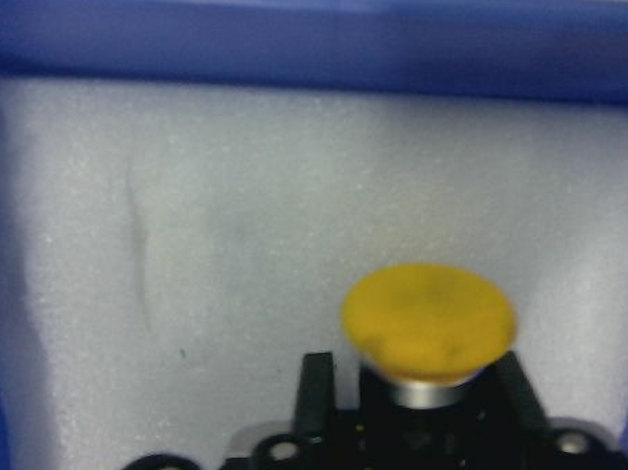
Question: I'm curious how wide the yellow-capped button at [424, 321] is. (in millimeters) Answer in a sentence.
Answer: To fit around the yellow-capped button at [424, 321], the fingers should spread 40 millimeters.

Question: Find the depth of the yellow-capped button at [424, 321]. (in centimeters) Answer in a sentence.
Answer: From the lens, the yellow-capped button at [424, 321] is about 14.8 centimeters away.

